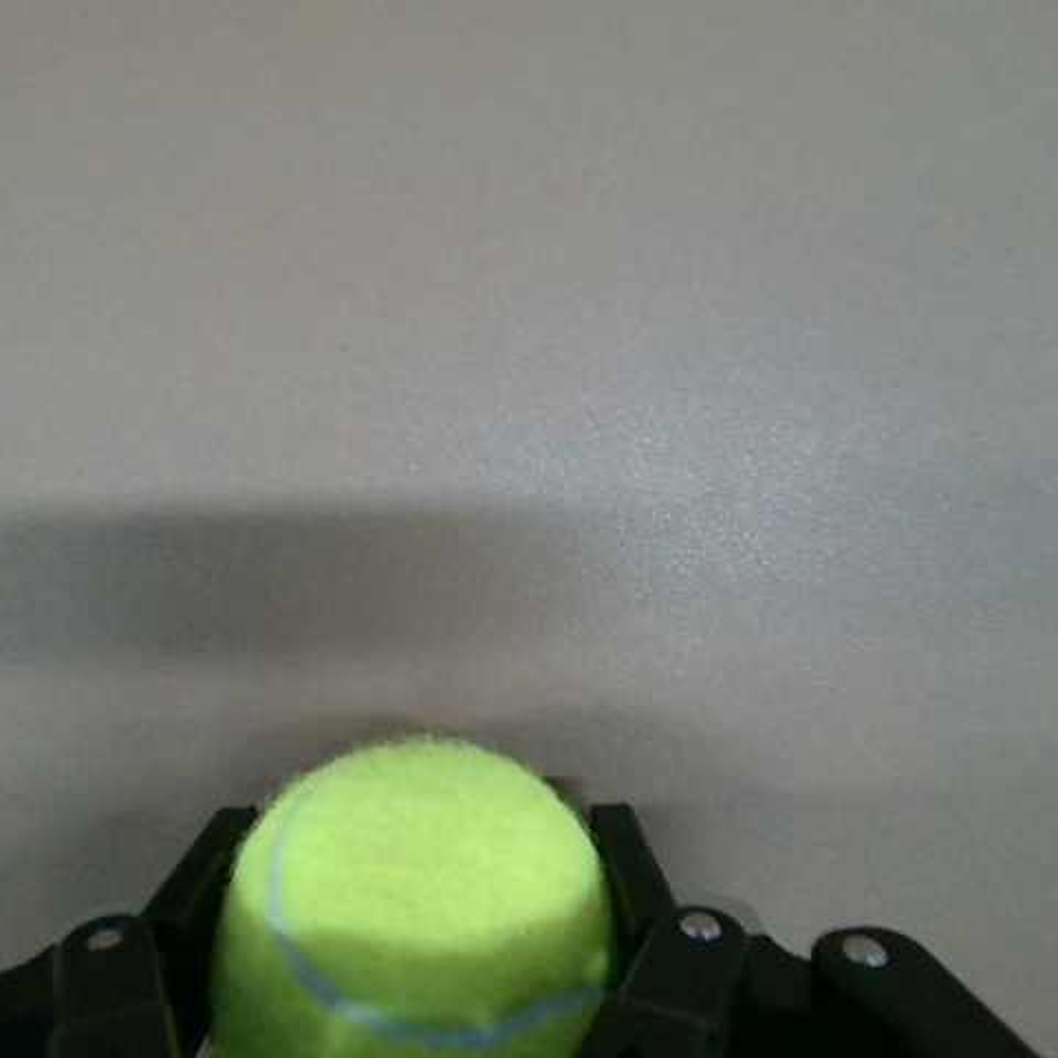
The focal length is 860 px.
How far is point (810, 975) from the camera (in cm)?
10.8
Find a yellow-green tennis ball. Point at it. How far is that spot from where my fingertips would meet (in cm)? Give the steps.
Where the fingertips would meet: at (425, 843), depth ≈ 16.4 cm
Yellow-green tennis ball: at (415, 913), depth ≈ 11.4 cm
Ahead = object depth - fingertip depth = 11.4 - 16.4 = -5.0 cm
Right of the fingertips ≈ 0.2 cm
Down from the fingertips ≈ -0.8 cm
Distance = √(ahead² + right² + down²) = √((-5.0)² + 0.2² + (-0.8)²) = 5.1 cm
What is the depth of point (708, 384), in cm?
17.1
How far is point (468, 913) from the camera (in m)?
0.12
